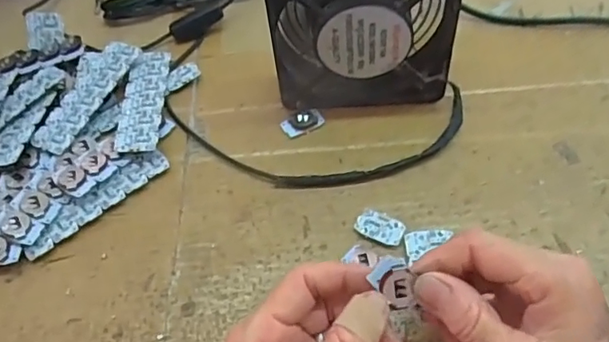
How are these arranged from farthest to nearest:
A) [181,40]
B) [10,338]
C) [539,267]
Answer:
[181,40] → [10,338] → [539,267]

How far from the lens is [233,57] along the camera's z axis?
44.9 cm

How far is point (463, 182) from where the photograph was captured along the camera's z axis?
14.49 inches

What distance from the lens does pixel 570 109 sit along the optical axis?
1.294 feet

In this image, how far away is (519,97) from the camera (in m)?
0.407

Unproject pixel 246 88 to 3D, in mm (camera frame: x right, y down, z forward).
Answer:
(-45, -64, 432)

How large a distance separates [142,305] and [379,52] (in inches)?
8.64

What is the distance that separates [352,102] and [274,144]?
0.066 meters

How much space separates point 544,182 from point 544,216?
0.087 ft

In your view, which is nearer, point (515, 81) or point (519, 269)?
point (519, 269)

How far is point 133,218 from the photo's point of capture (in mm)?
372

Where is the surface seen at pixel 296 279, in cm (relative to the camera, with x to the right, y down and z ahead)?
(-0.4, 5.2, 26.5)

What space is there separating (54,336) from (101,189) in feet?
0.325

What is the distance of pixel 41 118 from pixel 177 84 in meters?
0.100

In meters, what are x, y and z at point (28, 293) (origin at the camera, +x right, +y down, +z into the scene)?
(-0.172, 0.076, 0.346)

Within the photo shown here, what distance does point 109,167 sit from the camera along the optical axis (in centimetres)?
38.3

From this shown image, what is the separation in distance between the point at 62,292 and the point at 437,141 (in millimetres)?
262

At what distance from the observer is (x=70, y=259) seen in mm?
357

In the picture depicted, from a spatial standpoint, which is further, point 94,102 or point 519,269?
point 94,102

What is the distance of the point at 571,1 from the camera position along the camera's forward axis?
18.09 inches

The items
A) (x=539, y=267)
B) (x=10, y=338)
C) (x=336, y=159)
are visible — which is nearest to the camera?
(x=539, y=267)

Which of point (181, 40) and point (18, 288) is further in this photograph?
point (181, 40)

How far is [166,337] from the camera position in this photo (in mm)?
322
